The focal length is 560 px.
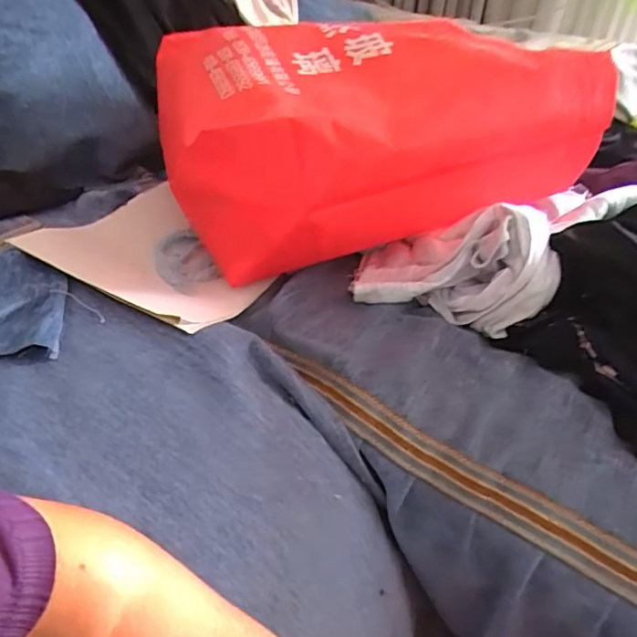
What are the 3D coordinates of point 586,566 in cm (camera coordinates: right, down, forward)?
(16.6, 15.3, 34.5)

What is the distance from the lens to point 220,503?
343mm

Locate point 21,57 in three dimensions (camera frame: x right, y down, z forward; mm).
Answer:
(-318, -280, 596)

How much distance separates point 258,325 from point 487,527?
240 millimetres

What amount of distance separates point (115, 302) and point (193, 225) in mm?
124

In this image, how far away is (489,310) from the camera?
456 millimetres

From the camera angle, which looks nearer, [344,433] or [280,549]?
[280,549]

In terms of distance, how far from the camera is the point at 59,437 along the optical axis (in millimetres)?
350

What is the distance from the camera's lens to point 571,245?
458 millimetres

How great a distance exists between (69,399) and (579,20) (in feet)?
5.313

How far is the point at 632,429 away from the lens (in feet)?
1.252

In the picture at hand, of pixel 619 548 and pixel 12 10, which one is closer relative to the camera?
pixel 619 548

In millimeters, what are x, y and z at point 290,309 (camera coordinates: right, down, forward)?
(-25, -8, 490)

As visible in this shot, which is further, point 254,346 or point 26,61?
point 26,61

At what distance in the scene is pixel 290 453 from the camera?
38.6 centimetres

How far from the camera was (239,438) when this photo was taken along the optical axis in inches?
14.74

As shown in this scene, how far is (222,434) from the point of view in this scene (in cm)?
37.0

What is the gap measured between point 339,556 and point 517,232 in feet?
0.891

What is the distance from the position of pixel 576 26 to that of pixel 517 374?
142.6 cm

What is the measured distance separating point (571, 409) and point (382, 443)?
0.450ft

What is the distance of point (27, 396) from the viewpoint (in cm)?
37.4

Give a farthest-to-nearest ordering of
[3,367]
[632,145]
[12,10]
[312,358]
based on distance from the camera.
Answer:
[632,145], [12,10], [312,358], [3,367]

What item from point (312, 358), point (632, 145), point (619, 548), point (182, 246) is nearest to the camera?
point (619, 548)
